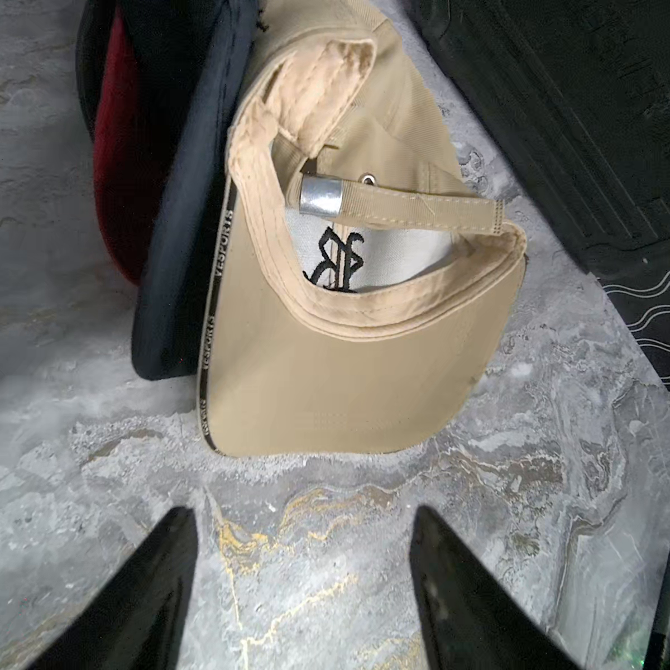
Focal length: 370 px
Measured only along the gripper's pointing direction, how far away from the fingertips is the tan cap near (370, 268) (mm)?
151 mm
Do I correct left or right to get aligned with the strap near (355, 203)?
right
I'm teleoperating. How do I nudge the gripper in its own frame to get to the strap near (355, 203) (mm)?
26 mm to the right, 51 mm up and 131 mm forward
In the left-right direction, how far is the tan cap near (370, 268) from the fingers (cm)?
3.9 cm to the right
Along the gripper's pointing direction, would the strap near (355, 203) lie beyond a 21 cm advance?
nope
